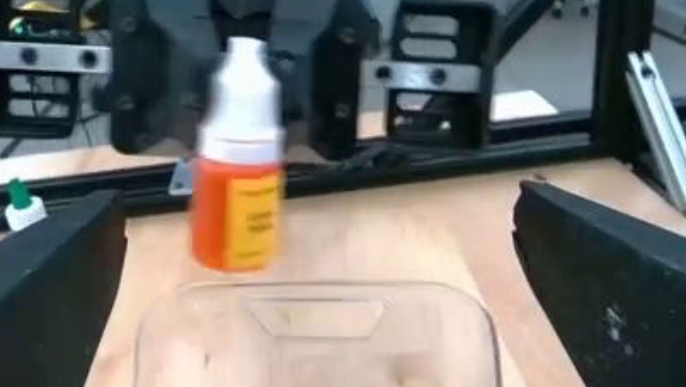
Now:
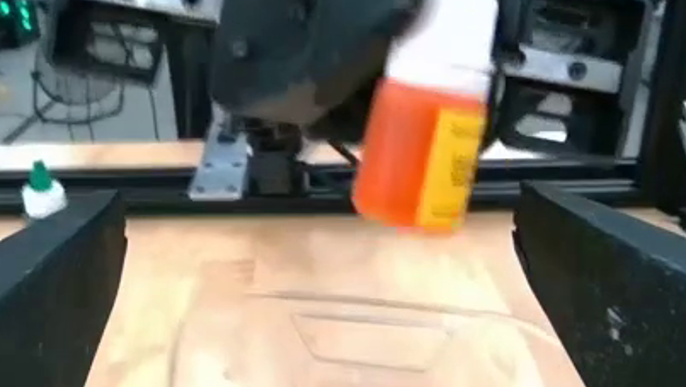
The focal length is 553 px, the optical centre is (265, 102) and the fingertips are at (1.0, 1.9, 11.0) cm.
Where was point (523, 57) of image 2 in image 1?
[389, 72]
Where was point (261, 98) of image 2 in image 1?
[152, 144]
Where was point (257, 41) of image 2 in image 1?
[142, 94]
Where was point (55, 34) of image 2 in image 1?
out of view
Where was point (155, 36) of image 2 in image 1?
[69, 86]
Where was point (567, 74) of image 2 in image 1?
[430, 81]
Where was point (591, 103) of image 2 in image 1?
[461, 100]
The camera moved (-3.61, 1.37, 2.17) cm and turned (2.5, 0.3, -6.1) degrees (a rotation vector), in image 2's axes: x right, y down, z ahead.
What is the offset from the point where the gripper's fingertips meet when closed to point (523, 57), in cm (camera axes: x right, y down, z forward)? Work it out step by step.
Match in image 1: (389, 72)
Lens distortion: small
Corrected for the turn = (389, 72) rotated by (-2.5, -0.3, 6.1) degrees = (387, 109)
Parallax in x = 387 - 523 = -136 px
Pixels from centre = 387 - 265 = 122 px
Depth = (focal length * move right - pixels from centre * move ahead) / parallax = (553 * (-3.61) - 122 * 2.17) / (-136) = (-1996.33 - 264.74) / (-136) = -2261.07 / (-136) = 16.6 cm
Right of the camera = (x - centre x) * depth / focal length = (523 - 265) * 16.6 / 553 = 7.7 cm
Down from the camera = (y - centre y) * depth / focal length = (57 - 102) * 16.6 / 553 = -1.4 cm
From the fingertips = (right, down, depth) - fingertips = (7.7, -1.4, 16.6) - (1.0, 1.9, 11.0) = (6.7, -3.3, 5.6) cm
Between the fingers? no
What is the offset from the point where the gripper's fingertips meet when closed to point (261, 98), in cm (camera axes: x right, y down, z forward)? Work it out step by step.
Match in image 1: (152, 144)
Lens distortion: small
Corrected for the turn = (152, 144) rotated by (-2.5, -0.3, 6.1) degrees = (143, 156)
Parallax in x = 143 - 261 = -118 px
Pixels from centre = 143 - 265 = -122 px
Depth = (focal length * move right - pixels from centre * move ahead) / parallax = (553 * (-3.61) - (-122) * 2.17) / (-118) = (-1996.33 - (-264.74)) / (-118) = -1731.59 / (-118) = 14.7 cm
Right of the camera = (x - centre x) * depth / focal length = (261 - 265) * 14.7 / 553 = -0.1 cm
Down from the camera = (y - centre y) * depth / focal length = (98 - 102) * 14.7 / 553 = -0.1 cm
From the fingertips = (right, down, depth) - fingertips = (-0.1, -0.1, 14.7) - (1.0, 1.9, 11.0) = (-1.1, -2.0, 3.7) cm
Between the fingers? no
